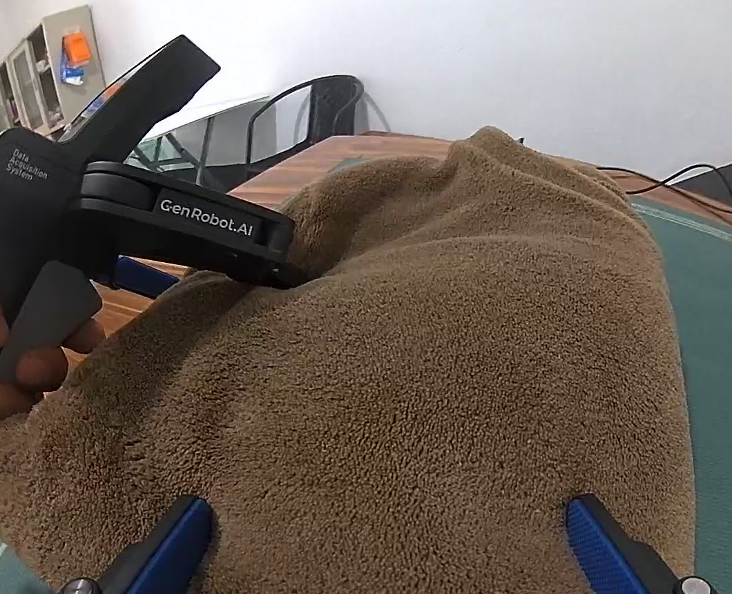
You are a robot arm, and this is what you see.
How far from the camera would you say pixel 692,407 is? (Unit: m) 0.179 m.
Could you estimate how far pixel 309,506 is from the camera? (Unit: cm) 10.2 cm.
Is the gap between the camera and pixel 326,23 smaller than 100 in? Yes.
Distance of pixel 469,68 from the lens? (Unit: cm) 168.5 cm.
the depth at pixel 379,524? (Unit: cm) 9.7 cm.
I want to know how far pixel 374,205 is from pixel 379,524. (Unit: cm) 14.5 cm.
